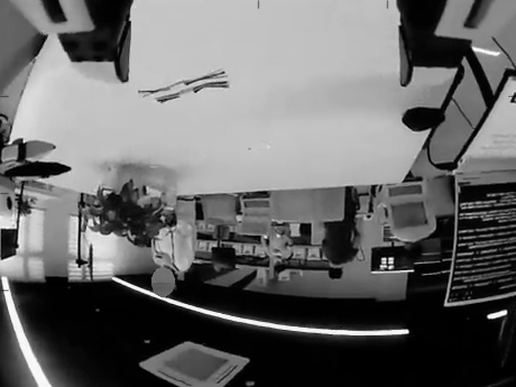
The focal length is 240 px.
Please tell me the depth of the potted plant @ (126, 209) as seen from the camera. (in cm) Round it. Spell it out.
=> eighty-three centimetres
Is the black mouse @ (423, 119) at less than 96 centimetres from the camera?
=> yes
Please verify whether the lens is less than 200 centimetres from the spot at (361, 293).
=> no
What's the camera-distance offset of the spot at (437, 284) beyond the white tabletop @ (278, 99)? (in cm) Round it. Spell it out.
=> three hundred forty-six centimetres
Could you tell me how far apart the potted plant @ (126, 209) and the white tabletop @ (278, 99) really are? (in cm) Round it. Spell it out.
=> seventy-three centimetres
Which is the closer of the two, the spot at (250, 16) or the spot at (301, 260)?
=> the spot at (250, 16)
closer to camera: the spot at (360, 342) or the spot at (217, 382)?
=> the spot at (217, 382)
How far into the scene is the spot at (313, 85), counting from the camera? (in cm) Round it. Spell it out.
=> thirty-eight centimetres
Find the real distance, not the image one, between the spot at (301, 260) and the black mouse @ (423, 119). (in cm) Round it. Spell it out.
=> five hundred forty-seven centimetres
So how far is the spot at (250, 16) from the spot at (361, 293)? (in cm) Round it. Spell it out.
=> five hundred ninety centimetres
